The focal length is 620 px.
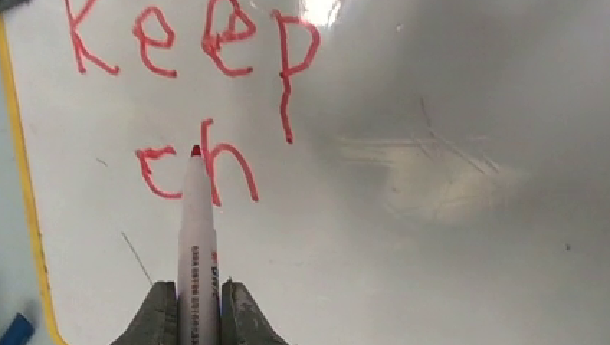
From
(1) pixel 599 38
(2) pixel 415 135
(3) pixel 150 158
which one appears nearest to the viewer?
(1) pixel 599 38

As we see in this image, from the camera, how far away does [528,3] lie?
0.219m

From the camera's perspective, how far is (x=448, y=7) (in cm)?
22.3

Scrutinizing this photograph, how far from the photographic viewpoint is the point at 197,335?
11.6 centimetres

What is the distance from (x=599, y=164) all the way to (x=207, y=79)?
5.67 inches

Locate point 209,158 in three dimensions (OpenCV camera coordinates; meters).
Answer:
(-0.041, -0.006, 0.257)

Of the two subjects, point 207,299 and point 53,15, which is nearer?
point 207,299

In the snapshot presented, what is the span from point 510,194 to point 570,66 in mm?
49

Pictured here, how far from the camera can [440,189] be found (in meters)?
0.246

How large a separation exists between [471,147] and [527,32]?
4.3 cm

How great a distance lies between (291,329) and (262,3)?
0.143m

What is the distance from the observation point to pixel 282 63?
0.237m

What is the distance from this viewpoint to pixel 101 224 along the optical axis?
0.278 m

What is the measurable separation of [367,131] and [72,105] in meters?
0.124

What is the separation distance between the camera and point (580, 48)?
0.727ft

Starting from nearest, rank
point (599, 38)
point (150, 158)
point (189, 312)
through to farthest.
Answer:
point (189, 312) → point (599, 38) → point (150, 158)

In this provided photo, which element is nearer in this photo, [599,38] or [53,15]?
[599,38]

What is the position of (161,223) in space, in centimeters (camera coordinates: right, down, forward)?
(-6.5, 2.3, 27.3)

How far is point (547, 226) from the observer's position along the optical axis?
0.245 metres

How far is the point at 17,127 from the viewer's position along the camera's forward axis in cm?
26.5

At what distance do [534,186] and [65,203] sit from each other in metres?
0.198

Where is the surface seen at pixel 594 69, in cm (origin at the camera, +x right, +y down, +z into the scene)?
(9.3, -3.3, 22.3)
